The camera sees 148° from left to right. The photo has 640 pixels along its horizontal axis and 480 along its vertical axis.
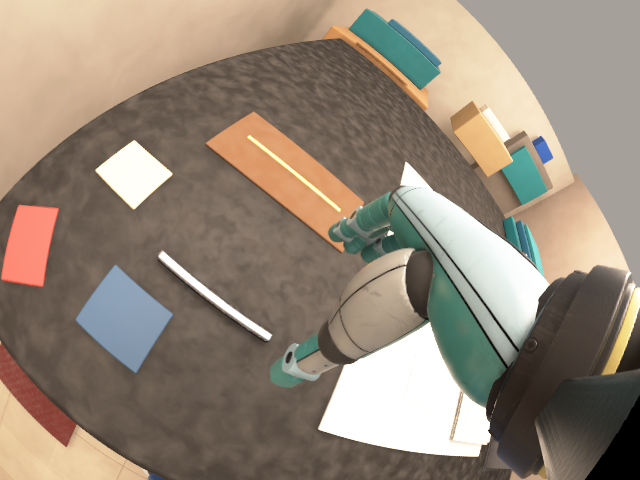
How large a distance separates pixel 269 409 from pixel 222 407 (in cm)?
7.6

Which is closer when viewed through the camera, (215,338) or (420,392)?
(215,338)

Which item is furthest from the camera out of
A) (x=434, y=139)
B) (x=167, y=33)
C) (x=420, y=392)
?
(x=434, y=139)

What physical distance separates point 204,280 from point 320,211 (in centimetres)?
28.3

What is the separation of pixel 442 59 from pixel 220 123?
2550 millimetres

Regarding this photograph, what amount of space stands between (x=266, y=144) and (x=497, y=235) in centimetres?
52.9

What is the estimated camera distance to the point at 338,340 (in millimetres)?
105

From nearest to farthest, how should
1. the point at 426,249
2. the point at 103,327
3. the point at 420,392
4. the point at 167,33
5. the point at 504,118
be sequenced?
1. the point at 426,249
2. the point at 103,327
3. the point at 420,392
4. the point at 167,33
5. the point at 504,118

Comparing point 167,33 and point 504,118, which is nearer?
point 167,33

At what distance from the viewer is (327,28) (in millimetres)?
2010

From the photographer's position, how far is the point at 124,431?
0.19 meters

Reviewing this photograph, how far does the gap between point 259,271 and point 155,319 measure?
0.629 ft

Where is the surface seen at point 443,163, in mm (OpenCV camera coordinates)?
(671, -416, 1184)

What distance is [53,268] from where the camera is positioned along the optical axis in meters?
0.21

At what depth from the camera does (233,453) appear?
25.9cm

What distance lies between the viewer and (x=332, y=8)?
5.934ft

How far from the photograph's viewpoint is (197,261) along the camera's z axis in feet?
1.18

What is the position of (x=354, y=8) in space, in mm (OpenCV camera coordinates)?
(358, -2400, 1745)

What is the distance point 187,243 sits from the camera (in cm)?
35.9

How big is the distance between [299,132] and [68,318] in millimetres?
646

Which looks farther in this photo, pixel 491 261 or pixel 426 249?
pixel 426 249

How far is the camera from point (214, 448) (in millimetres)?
250

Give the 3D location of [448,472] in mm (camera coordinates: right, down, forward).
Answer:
(388, 702, 433)
